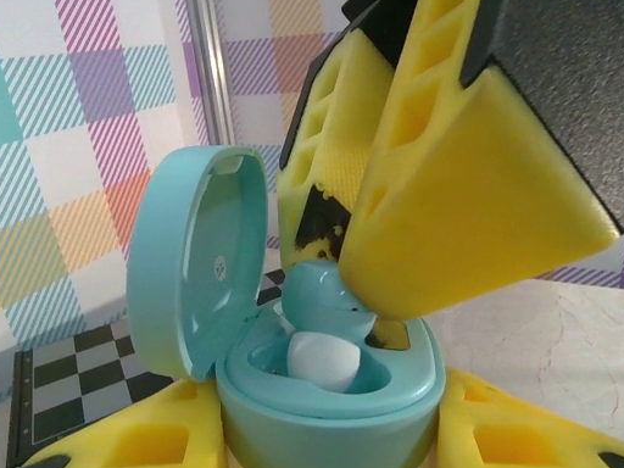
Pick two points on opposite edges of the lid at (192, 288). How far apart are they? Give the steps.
Physical size ≈ 3.6 cm
Edge pixels: (184, 377), (207, 146)
Size in the image = √((207 - 184)² + (377 - 146)²) = 232 px
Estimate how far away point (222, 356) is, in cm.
8.1
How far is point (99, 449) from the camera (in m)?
0.06
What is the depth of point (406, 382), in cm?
7.2
